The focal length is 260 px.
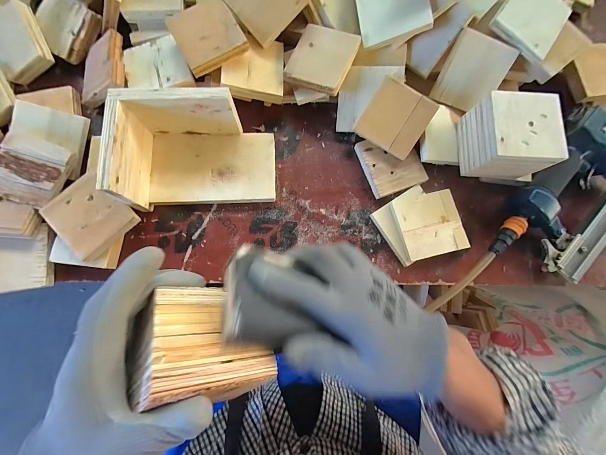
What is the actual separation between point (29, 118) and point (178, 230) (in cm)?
25.0

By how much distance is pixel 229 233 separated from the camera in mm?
378

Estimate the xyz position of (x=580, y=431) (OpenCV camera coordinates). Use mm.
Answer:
(396, 290, 372)

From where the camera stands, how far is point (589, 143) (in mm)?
374

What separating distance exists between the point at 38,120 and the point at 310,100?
1.243ft

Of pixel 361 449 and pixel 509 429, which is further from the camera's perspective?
pixel 361 449

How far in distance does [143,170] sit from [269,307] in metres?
0.285

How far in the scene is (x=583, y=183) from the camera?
397 millimetres

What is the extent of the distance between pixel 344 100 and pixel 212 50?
19.3 centimetres

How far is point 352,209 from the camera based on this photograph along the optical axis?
1.298ft

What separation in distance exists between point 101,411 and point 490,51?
0.562m

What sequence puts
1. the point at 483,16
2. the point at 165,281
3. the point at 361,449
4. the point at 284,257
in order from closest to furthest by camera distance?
the point at 165,281
the point at 284,257
the point at 361,449
the point at 483,16

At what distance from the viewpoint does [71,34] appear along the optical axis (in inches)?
15.33

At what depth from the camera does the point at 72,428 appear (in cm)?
16.8

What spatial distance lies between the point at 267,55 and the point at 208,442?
1.810 feet

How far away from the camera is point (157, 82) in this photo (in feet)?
1.228

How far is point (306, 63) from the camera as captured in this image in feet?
1.218

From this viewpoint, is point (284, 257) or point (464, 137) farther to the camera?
point (464, 137)

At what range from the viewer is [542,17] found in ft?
1.163

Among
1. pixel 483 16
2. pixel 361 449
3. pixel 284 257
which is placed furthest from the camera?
pixel 483 16

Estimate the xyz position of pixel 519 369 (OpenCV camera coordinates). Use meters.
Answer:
(0.204, 0.133, 0.245)

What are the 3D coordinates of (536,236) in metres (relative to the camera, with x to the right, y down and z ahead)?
(0.349, 0.014, 0.390)
